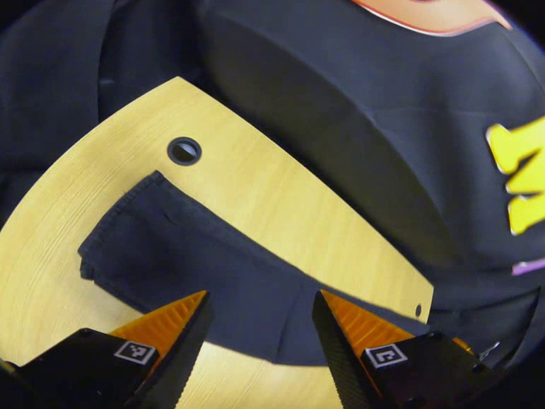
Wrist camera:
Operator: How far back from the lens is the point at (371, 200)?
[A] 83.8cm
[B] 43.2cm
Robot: [B]
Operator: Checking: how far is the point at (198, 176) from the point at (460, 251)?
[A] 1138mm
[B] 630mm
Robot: [B]
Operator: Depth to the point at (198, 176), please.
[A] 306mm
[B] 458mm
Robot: [A]
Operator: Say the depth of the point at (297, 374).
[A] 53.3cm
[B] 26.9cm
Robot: [B]
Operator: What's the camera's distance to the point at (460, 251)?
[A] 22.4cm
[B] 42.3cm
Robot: [B]
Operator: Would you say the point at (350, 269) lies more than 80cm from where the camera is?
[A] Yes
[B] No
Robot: [B]
